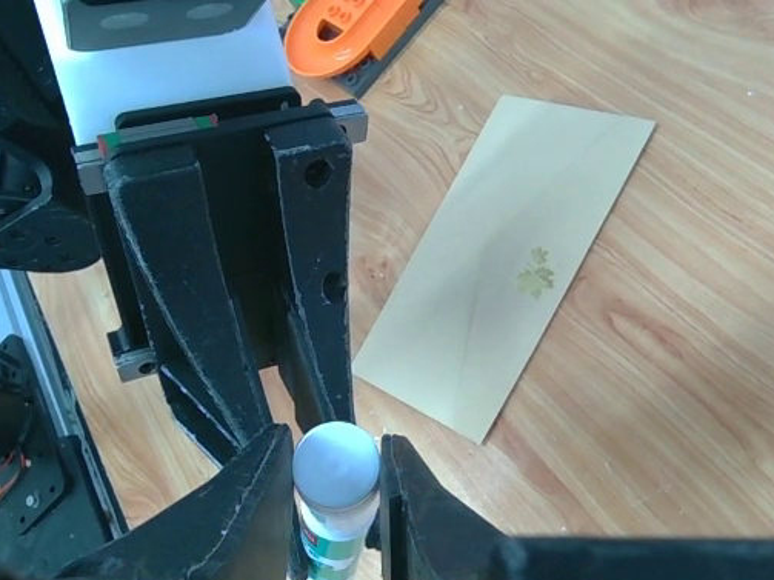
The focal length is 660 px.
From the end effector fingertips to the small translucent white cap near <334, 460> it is 0.8 cm.
